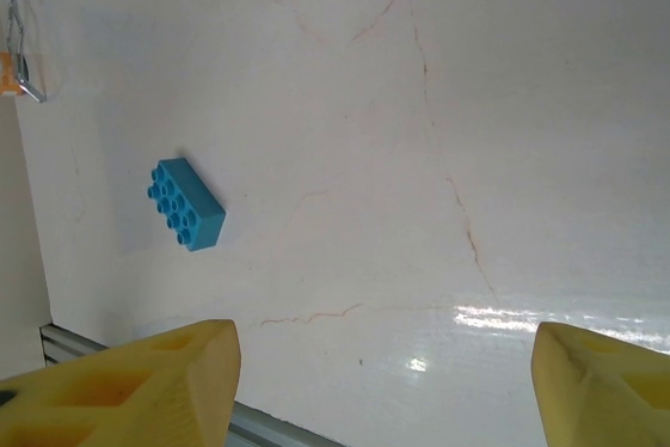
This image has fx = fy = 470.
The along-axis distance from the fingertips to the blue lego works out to 19.4 cm.
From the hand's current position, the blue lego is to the left.
